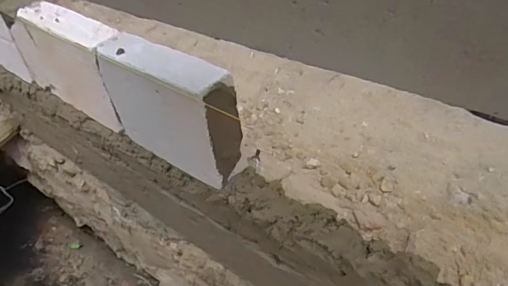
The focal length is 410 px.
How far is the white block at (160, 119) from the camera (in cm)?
70.8
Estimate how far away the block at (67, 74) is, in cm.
85.9
